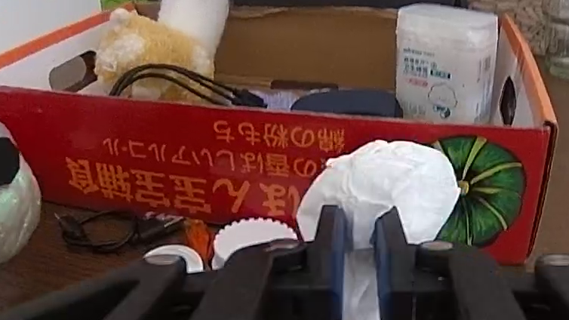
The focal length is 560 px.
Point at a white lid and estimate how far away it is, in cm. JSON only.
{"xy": [476, 29], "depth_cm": 34.8}
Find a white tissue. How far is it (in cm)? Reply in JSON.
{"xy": [404, 176], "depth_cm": 14.6}
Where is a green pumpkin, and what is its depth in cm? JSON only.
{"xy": [489, 173], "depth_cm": 22.8}
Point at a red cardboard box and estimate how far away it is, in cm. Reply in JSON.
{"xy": [94, 152], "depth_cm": 25.8}
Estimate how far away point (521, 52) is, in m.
0.34
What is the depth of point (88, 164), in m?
0.26
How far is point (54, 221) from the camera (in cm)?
26.4
